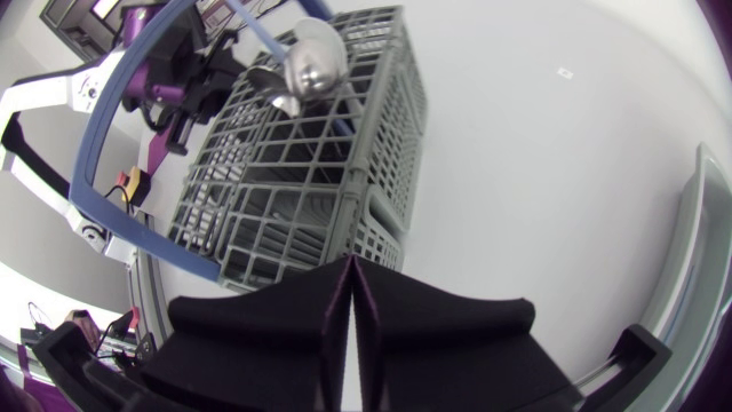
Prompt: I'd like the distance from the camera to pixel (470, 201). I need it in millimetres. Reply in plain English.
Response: The range from the camera to pixel (470, 201) is 203 mm.

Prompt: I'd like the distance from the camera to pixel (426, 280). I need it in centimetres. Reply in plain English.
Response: The distance between the lens and pixel (426, 280) is 19.2 cm.

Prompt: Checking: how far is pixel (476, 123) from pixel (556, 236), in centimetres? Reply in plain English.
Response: The real-world distance between pixel (476, 123) and pixel (556, 236) is approximately 13.2 cm.

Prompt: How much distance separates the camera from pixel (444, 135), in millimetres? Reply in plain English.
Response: Looking through the camera, pixel (444, 135) is about 240 mm away.

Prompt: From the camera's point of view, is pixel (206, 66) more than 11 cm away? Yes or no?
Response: yes

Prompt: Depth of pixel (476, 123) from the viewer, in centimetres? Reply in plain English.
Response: From the viewpoint of this photo, pixel (476, 123) is 23.1 cm away.

